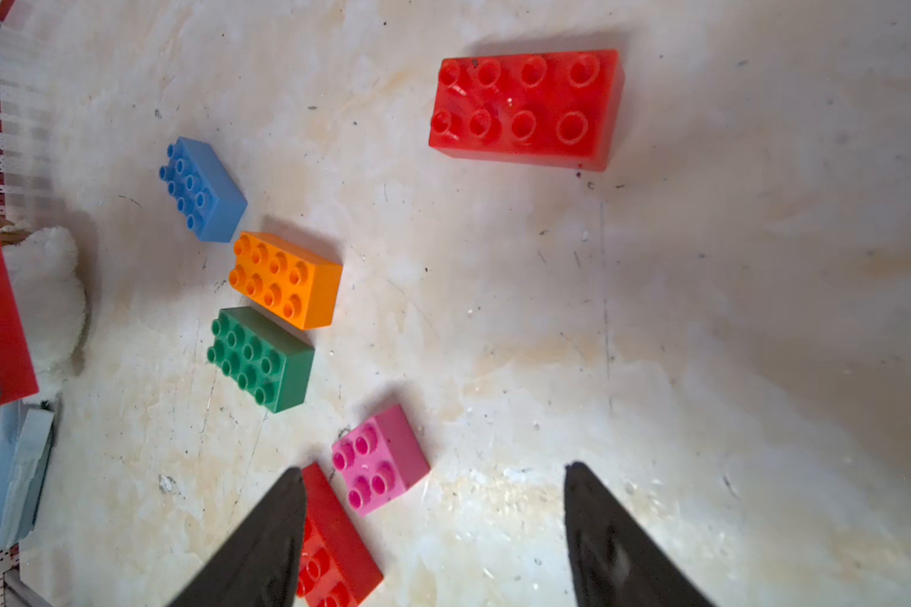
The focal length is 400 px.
[request] Which side of the image would the pink square move toward on its way to the blue brick seen at (204, 190), the left or the right? Return JSON.
[reply] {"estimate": "left"}
[request] Does the pink square measure over 8 cm across? Return JSON.
[reply] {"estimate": false}
[request] Would the gripper, opening to 6 cm, be too small for the orange brick seen at (282, 276)? Return JSON.
[reply] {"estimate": false}
[request] Ignoring left and right, is the orange brick seen at (282, 276) up or down from the pink square in the picture? Return JSON.
[reply] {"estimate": "up"}
